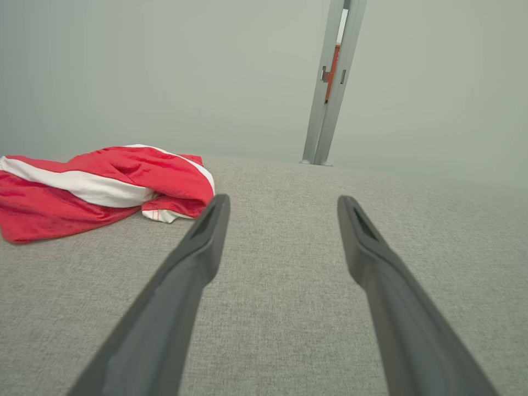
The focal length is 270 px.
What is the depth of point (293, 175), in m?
0.422
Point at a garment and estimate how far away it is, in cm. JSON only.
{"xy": [48, 198], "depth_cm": 25.9}
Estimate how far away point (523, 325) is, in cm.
22.6
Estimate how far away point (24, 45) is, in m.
0.630
